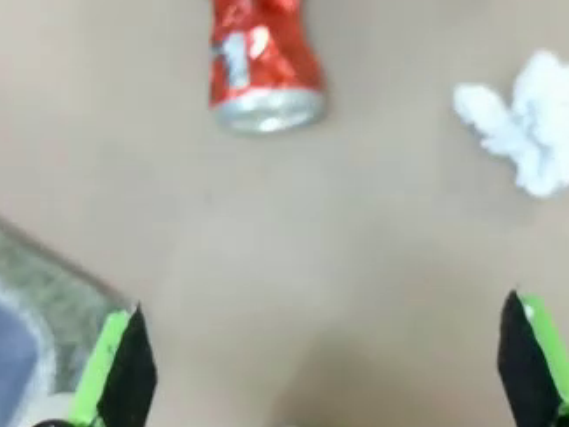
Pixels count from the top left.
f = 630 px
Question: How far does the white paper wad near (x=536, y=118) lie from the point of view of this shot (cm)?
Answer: 26.0

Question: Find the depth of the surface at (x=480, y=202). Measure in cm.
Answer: 29.5

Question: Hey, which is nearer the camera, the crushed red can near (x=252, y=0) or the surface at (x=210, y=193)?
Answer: crushed red can near (x=252, y=0)

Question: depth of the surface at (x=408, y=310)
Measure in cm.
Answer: 29.5

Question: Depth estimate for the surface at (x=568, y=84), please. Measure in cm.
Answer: 25.2

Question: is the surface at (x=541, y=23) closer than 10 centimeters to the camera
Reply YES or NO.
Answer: NO

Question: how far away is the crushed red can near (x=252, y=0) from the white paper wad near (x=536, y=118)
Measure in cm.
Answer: 13.3

